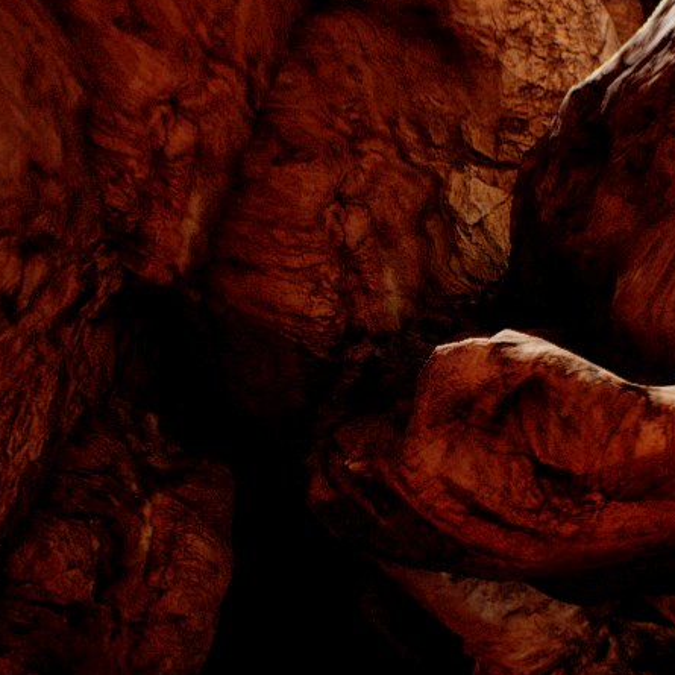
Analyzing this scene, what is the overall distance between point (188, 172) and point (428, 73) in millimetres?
7172

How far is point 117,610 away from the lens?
1120 centimetres

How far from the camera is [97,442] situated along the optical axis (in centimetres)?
1330

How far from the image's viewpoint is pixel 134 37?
12.4m

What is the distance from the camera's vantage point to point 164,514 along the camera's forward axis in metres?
12.7

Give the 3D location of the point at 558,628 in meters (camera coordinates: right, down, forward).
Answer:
(5.33, 7.02, 10.76)

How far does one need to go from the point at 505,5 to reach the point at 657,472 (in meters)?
14.4

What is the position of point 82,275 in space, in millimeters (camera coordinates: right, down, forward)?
(-6221, -1433, 12378)

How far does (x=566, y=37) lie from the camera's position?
15476 millimetres

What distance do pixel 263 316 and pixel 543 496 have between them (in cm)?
986

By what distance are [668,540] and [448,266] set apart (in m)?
9.75

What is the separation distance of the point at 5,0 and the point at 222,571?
556 inches

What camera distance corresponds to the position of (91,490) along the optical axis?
12.4 m

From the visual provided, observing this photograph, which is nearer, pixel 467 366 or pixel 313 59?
pixel 467 366

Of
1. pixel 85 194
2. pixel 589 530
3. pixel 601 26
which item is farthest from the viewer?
pixel 601 26

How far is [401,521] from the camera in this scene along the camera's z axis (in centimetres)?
889

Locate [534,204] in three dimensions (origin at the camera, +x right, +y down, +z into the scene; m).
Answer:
(4.25, -2.79, 10.65)

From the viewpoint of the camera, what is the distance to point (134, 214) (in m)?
13.5

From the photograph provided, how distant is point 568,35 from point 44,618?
21270 mm

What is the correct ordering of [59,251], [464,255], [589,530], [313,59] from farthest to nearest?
[464,255], [313,59], [59,251], [589,530]

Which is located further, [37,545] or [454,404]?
[37,545]

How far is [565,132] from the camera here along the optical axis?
9680mm
